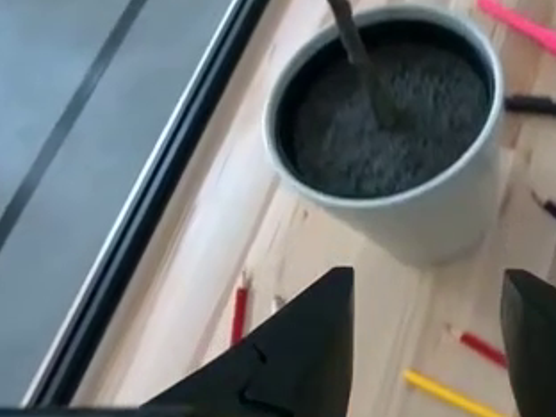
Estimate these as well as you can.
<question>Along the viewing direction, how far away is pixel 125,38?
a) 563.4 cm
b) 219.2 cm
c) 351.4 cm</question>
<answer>b</answer>
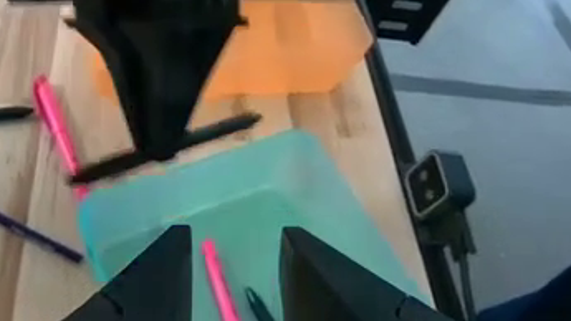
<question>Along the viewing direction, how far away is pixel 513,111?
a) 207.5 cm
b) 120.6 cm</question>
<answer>a</answer>
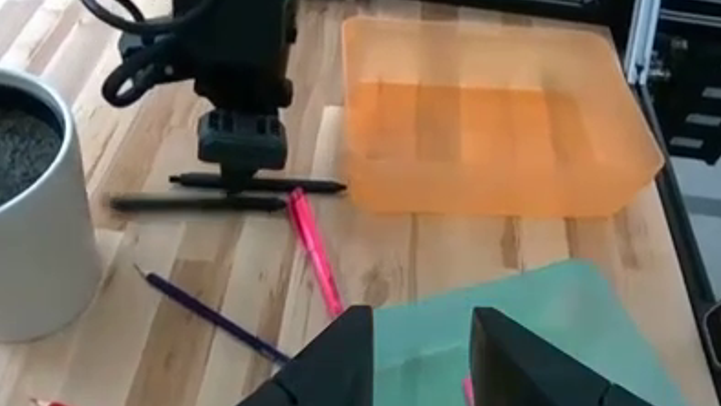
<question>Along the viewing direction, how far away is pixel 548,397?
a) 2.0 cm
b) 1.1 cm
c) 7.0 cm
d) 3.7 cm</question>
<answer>c</answer>
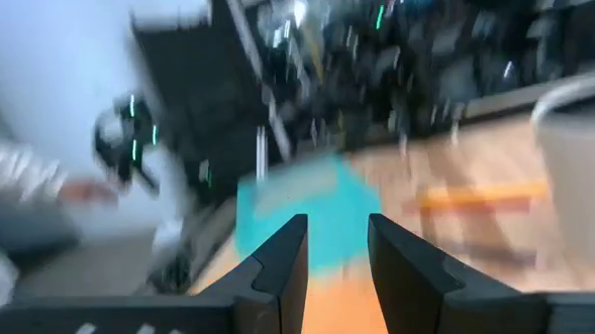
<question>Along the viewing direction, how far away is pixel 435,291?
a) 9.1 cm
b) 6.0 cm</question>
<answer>b</answer>
